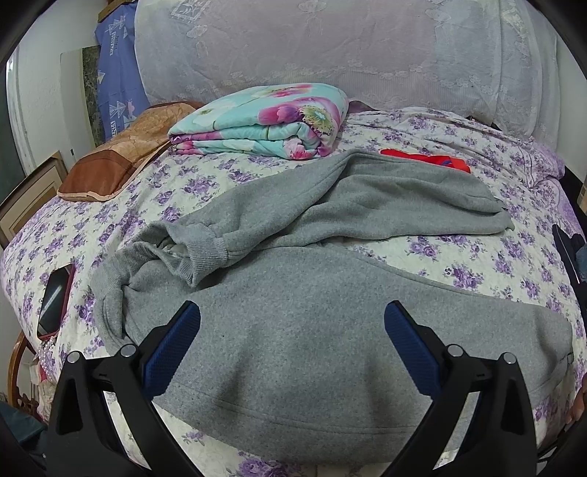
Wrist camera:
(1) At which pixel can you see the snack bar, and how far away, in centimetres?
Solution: snack bar not found
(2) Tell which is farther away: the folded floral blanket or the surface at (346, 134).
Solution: surface at (346, 134)
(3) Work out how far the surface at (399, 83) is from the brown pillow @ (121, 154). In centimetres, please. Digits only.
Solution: 89.9
